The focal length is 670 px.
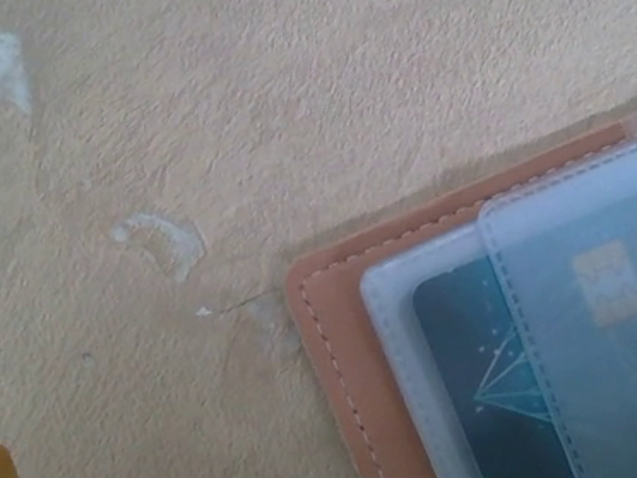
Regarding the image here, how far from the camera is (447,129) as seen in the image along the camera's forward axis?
10.6cm

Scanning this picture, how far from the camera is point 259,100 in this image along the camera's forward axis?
0.354 feet

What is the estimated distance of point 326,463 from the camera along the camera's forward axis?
0.107 meters

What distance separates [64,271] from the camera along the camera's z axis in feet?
0.362

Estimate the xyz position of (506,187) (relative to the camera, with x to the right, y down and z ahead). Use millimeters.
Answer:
(29, -8, 103)

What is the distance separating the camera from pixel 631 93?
0.339 ft

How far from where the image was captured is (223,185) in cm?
10.8

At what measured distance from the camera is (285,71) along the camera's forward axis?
10.7 centimetres

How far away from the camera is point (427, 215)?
4.14 inches

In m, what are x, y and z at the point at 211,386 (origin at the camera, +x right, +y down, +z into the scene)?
(-0.017, 0.024, 0.109)

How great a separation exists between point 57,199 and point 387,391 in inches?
2.44

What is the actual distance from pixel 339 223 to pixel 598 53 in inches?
1.93

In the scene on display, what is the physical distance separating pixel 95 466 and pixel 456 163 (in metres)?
0.076

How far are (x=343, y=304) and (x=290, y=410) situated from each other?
0.75 inches

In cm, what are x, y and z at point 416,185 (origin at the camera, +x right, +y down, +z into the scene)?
(1.6, -0.8, 10.6)

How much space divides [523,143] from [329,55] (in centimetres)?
3.4

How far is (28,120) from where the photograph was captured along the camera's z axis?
11.1 cm

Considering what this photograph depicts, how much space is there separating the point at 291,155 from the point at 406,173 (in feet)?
0.061
